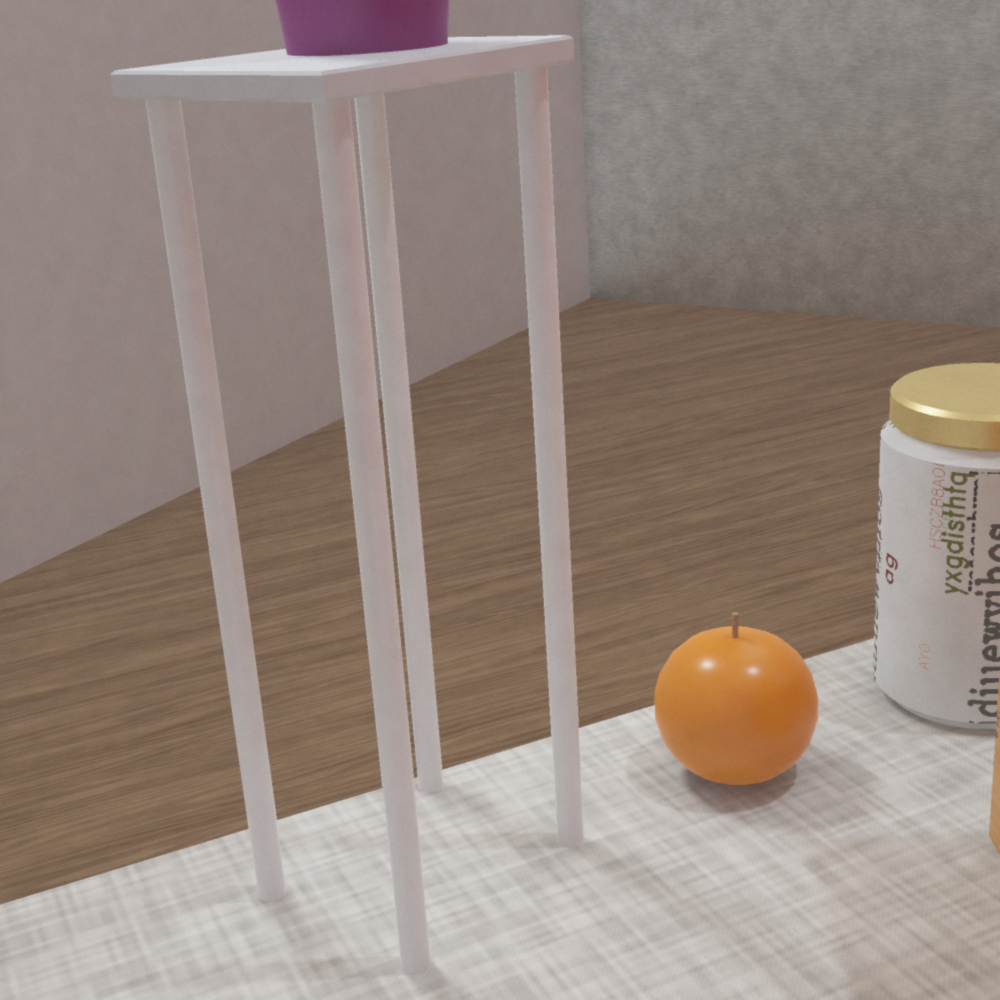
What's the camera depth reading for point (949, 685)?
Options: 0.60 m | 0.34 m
0.60 m
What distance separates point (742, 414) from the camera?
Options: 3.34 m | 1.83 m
3.34 m
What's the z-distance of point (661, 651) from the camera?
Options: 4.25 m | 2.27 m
2.27 m
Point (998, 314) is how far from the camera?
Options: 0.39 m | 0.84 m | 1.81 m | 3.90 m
3.90 m
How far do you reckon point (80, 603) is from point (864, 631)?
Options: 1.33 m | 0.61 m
1.33 m
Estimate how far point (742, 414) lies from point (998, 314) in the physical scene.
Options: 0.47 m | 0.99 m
0.99 m
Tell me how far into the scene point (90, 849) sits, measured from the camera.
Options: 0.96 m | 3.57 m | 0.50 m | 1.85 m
1.85 m
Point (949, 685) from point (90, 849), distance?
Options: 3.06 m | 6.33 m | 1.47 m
1.47 m
